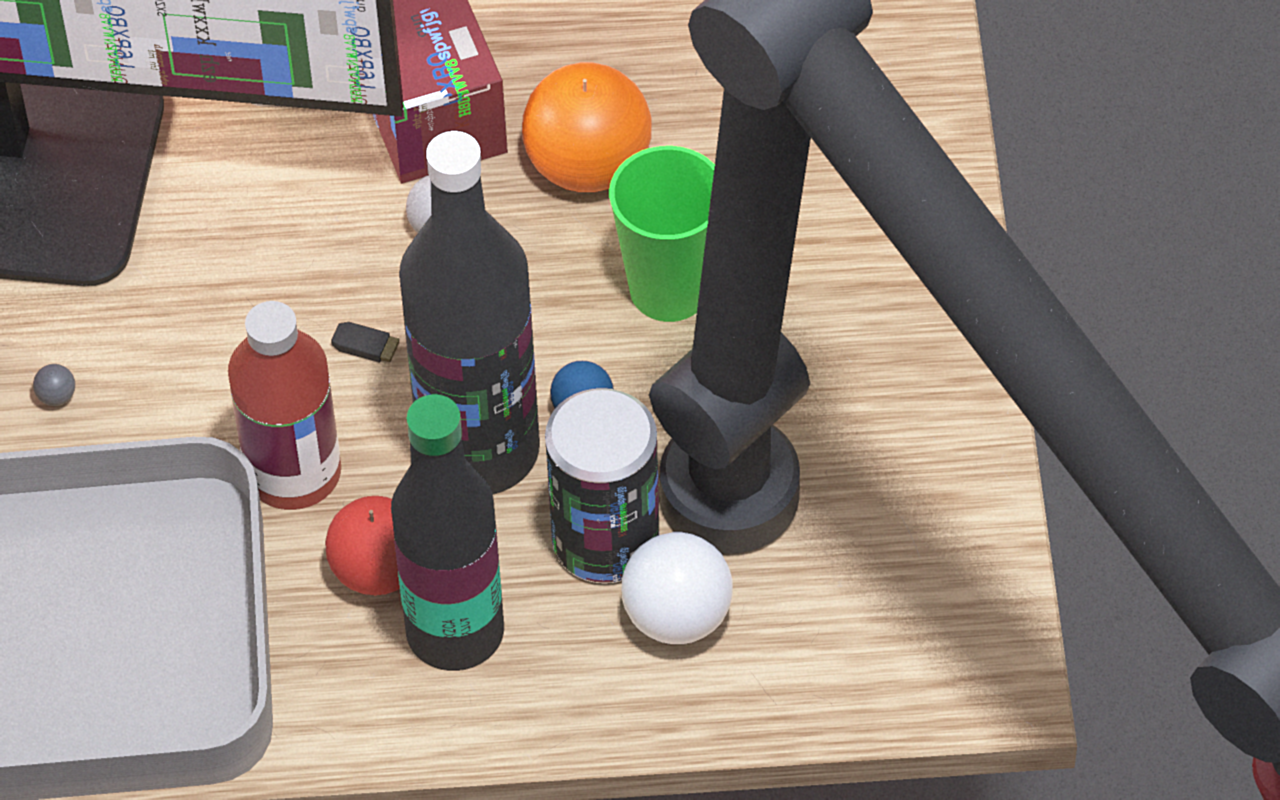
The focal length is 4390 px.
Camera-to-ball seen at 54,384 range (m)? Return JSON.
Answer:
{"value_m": 2.73}
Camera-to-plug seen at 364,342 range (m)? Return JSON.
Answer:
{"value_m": 2.76}
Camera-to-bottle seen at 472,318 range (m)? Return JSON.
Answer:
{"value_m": 2.55}
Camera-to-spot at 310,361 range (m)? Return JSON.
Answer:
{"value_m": 2.61}
